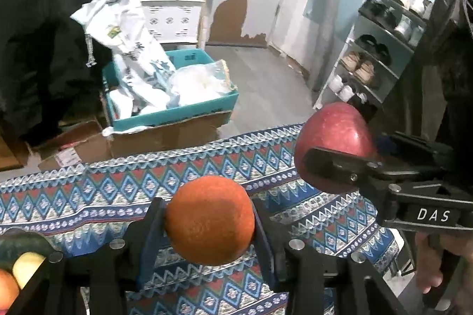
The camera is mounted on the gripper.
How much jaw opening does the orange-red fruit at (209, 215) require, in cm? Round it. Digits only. 4
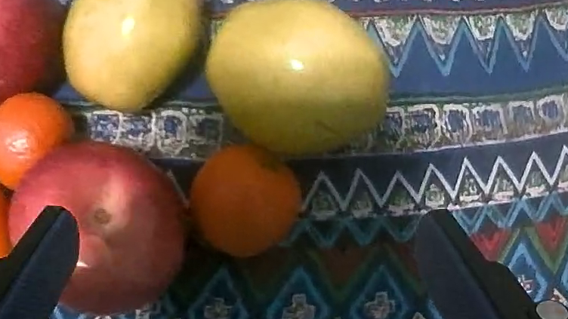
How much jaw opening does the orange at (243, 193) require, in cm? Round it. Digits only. 4
